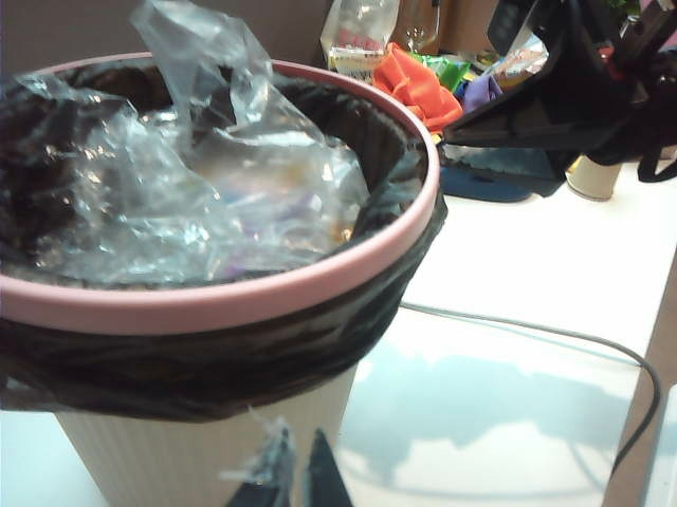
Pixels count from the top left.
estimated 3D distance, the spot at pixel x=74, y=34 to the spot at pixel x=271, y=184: 49.0 cm.
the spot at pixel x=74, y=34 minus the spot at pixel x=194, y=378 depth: 37.9 cm.
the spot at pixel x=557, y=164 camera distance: 29.7 cm.
